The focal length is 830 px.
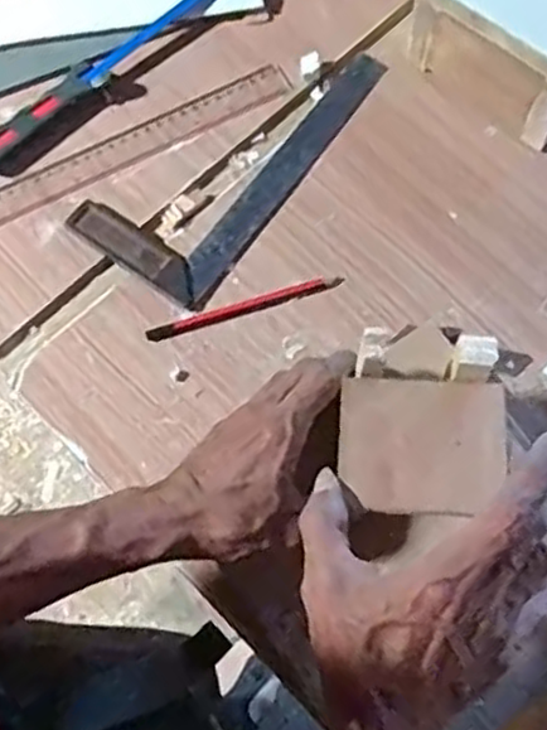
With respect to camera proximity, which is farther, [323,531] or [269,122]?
[269,122]

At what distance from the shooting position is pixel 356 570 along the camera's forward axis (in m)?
0.388

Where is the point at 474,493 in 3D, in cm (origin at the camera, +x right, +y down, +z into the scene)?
(10.1, 6.5, 41.4)

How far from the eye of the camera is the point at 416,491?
0.416 metres

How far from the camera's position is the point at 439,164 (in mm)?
610

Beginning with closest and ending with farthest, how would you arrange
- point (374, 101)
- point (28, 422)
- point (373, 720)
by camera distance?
1. point (373, 720)
2. point (374, 101)
3. point (28, 422)

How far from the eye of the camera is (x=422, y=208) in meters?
0.599

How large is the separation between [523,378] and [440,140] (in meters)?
0.193

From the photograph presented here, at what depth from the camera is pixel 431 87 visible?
0.627 m

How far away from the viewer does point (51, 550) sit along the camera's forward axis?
0.408 m

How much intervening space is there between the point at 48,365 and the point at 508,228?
0.342 meters

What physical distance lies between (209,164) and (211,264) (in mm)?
83

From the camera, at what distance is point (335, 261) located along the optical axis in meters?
0.588

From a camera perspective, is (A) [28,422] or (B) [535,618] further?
(A) [28,422]

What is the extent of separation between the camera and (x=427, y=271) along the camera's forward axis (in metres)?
0.584

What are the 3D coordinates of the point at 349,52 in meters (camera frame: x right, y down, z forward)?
(0.060, -0.247, 0.644)

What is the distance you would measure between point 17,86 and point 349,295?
0.305m

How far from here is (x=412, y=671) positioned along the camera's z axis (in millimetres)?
361

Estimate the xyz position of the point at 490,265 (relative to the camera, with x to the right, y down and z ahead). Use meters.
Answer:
(0.157, -0.072, 0.587)

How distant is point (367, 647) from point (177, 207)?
356 mm

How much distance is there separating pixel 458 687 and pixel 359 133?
40.6 centimetres

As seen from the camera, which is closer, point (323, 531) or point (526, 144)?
point (323, 531)

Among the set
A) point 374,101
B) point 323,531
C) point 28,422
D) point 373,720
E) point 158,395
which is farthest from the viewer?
point 28,422
